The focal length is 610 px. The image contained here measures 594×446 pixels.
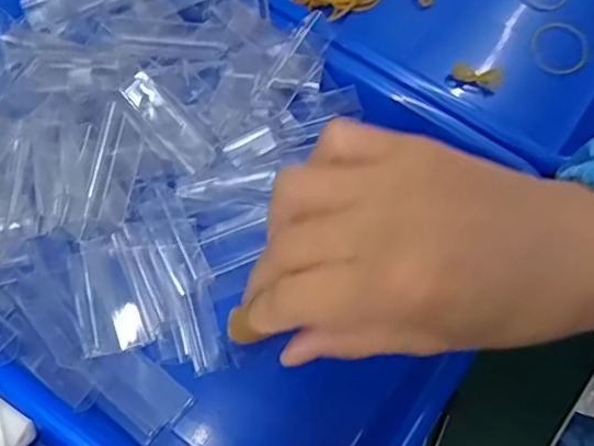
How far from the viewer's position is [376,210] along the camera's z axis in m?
0.230

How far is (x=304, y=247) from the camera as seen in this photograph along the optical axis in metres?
0.236

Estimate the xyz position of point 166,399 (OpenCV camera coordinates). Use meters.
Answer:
(-0.064, 0.086, 0.287)

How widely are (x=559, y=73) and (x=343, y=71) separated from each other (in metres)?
0.133

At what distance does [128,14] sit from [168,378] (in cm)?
18.9

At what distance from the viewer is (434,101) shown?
354mm

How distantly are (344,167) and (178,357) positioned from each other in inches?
4.91

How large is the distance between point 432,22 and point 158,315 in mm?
247

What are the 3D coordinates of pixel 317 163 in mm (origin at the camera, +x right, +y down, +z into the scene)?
(6, -22, 247)

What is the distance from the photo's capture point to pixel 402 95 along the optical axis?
13.91 inches

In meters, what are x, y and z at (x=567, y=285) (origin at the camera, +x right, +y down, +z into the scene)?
(0.090, 0.022, 0.228)

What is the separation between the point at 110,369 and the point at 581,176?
0.215m

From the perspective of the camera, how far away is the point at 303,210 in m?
0.239

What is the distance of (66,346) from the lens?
27.7 centimetres

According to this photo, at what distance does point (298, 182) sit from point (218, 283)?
87mm

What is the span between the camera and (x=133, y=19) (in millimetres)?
321

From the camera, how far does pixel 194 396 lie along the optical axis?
0.954 feet

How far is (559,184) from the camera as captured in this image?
0.259 metres
